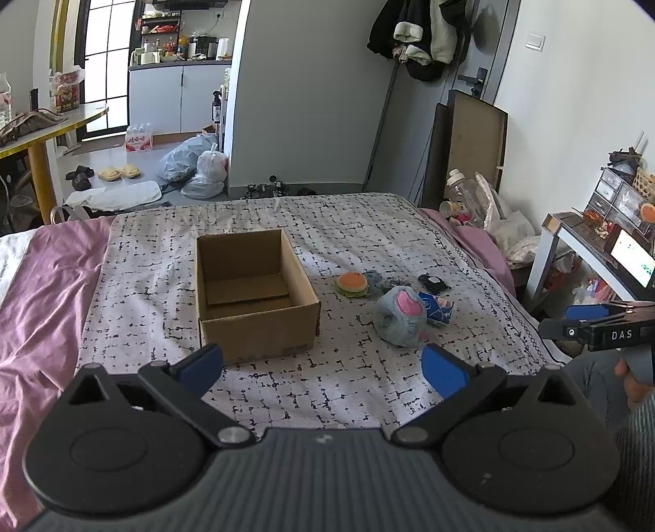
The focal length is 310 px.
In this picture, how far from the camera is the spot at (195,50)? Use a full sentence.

The camera is separated from the spot at (195,50) by 206.5 centimetres.

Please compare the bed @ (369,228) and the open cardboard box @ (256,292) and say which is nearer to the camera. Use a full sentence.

For the bed @ (369,228) versus the open cardboard box @ (256,292), closer to the camera is the open cardboard box.

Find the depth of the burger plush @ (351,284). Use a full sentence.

The estimated depth of the burger plush @ (351,284) from the camera is 56.4 centimetres.

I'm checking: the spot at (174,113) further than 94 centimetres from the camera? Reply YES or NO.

YES

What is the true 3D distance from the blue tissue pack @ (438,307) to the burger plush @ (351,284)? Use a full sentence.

Going straight from the blue tissue pack @ (438,307) to the burger plush @ (351,284) covers 16.9 centimetres.

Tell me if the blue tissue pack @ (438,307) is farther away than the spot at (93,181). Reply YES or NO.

NO

